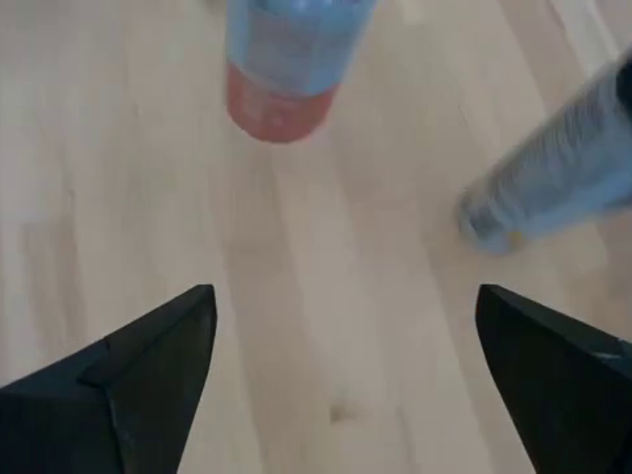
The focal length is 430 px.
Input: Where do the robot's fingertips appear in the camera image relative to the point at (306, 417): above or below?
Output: above
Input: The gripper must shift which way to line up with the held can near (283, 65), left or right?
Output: left
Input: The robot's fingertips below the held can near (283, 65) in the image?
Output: yes
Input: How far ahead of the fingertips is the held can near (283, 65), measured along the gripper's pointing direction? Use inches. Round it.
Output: 5in
